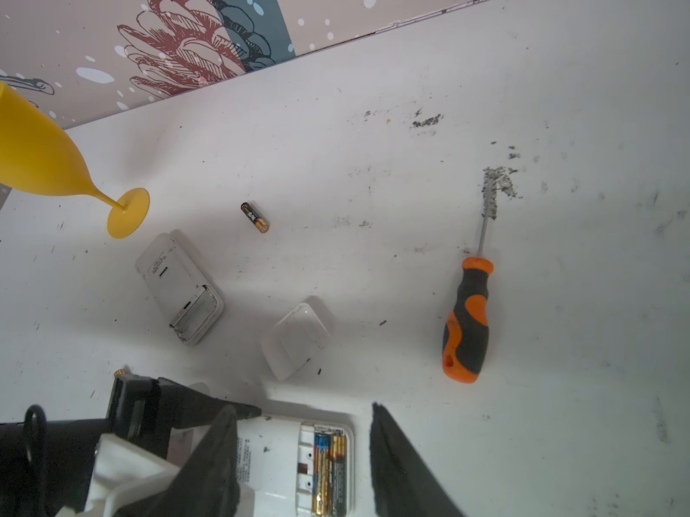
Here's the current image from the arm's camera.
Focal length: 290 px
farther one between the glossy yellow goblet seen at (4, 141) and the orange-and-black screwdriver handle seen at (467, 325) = The glossy yellow goblet
